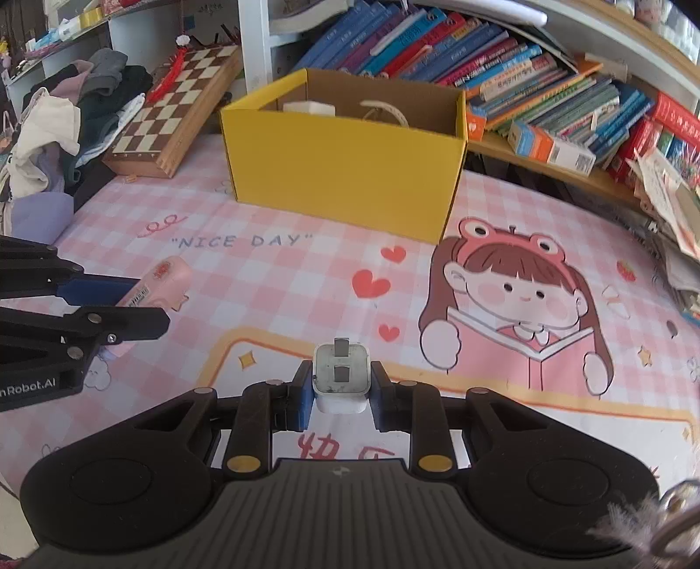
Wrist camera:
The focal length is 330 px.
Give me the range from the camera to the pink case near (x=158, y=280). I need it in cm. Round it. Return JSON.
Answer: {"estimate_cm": 16}
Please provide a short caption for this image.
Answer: Robot gripper holding a small white object
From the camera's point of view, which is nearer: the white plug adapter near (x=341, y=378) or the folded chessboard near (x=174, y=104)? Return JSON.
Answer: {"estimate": "white plug adapter"}
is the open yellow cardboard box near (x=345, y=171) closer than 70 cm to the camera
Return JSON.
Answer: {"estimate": true}
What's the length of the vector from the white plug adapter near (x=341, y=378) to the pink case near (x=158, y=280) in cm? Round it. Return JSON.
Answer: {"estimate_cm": 11}
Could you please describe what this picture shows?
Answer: A black gripper holds a small white object above a pink checked surface with a cartoon girl printed on it, while another gripper is at the left and an open yellow box, a chessboard and shelves of books are behind.
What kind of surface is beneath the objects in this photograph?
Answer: A pink checked, cartoon-printed table covering
